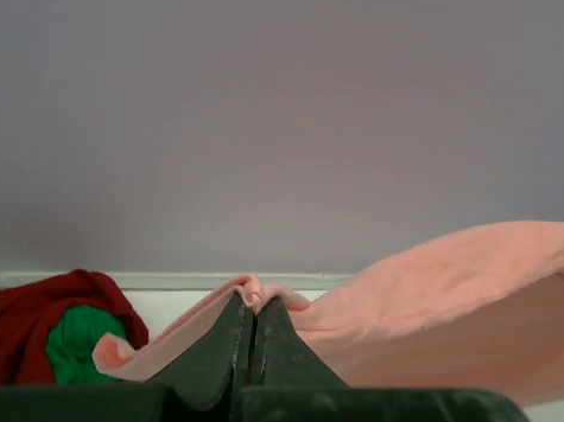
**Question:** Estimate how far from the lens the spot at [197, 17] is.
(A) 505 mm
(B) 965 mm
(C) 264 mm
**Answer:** (A)

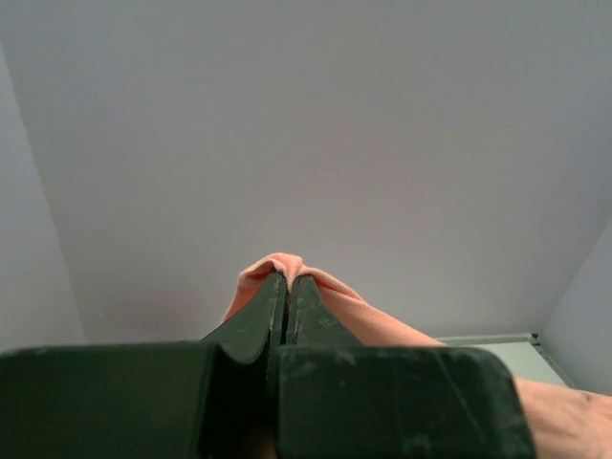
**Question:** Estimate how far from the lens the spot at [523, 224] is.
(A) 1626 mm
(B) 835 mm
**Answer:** (B)

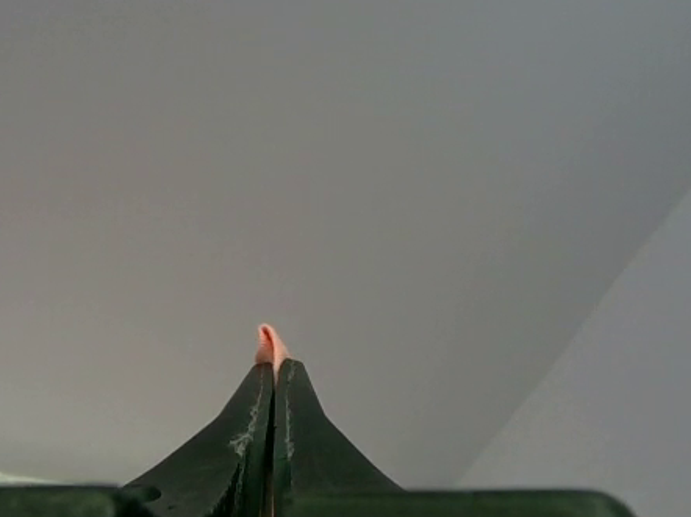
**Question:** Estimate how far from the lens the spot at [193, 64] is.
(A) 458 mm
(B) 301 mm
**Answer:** (A)

